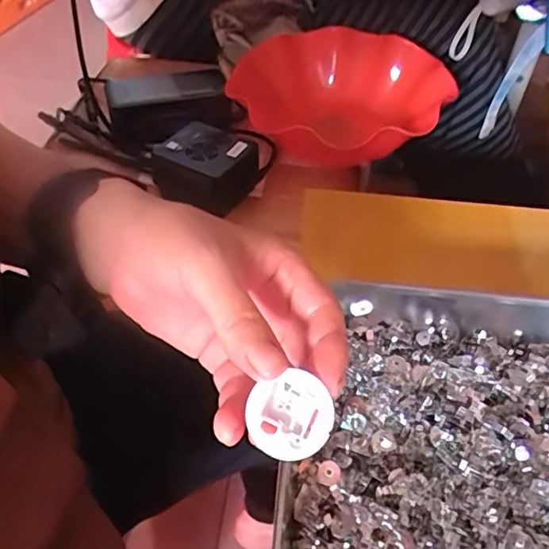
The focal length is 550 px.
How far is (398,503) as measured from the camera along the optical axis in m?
0.272

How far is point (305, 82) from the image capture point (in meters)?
0.682

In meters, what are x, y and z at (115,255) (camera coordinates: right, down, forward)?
(-0.074, -0.009, 0.257)

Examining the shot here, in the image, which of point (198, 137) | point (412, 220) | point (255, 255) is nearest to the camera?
point (255, 255)

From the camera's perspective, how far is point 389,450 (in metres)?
0.299

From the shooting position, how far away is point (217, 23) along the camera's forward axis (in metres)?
0.639

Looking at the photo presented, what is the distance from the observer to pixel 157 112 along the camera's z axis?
0.591 m

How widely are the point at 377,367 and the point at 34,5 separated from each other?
2.202m

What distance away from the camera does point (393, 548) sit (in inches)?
10.05

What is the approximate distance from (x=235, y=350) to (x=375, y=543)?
117mm

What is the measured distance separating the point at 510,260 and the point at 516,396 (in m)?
0.159

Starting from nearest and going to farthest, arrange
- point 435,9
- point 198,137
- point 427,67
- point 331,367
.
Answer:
1. point 331,367
2. point 198,137
3. point 427,67
4. point 435,9

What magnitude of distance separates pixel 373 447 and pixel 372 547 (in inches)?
2.20

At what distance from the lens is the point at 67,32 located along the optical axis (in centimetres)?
231.5

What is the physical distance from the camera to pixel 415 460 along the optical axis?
0.968 ft

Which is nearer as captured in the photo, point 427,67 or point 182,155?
point 182,155

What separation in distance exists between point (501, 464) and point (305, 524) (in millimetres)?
105

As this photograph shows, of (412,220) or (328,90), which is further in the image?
(328,90)

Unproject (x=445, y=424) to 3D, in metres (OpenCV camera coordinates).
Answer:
(0.095, 0.083, 0.307)

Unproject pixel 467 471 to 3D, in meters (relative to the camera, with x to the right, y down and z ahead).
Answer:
(0.099, 0.101, 0.284)

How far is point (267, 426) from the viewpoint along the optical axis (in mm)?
215

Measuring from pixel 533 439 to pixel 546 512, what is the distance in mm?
36

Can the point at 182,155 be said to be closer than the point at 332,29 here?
Yes
